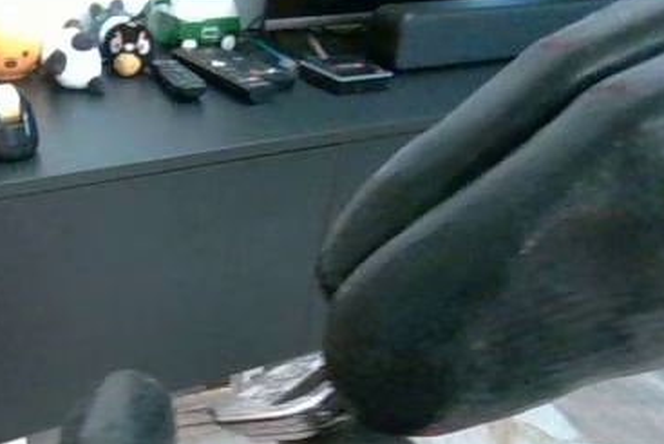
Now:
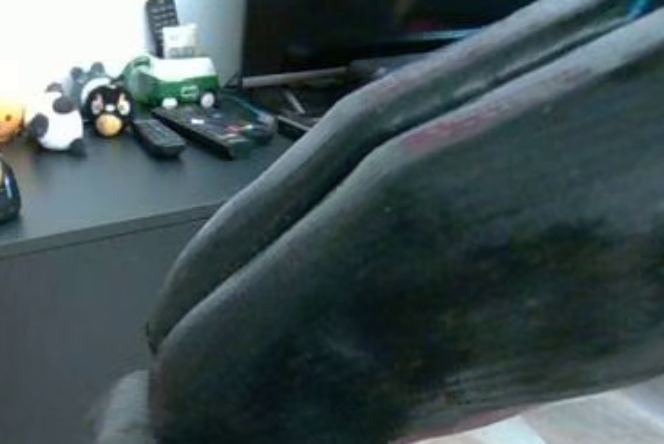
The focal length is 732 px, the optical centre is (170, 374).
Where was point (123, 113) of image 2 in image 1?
[143, 52]
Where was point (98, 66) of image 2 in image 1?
[118, 3]
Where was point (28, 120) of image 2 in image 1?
[45, 56]
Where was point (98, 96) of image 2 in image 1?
[117, 34]
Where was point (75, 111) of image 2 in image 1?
[94, 48]
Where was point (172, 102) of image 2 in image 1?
[192, 43]
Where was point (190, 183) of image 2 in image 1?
[210, 127]
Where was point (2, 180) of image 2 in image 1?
[21, 115]
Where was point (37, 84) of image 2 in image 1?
[55, 20]
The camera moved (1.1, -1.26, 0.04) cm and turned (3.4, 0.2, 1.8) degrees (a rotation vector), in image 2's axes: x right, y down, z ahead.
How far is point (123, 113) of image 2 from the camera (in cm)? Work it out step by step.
Match in image 1: (143, 52)
Lens distortion: small
Corrected for the turn = (143, 52) rotated by (-3.4, -0.2, -1.8) degrees = (132, 104)
Shift in x = 132 - 123 = 9 px, too small to triangulate
Depth ≈ 101.5 cm
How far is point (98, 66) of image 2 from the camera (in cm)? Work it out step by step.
Match in image 1: (118, 3)
Lens distortion: small
Corrected for the turn = (118, 3) rotated by (-3.4, -0.2, -1.8) degrees = (106, 58)
Shift in x = 106 - 98 = 8 px, too small to triangulate
Depth ≈ 108.8 cm
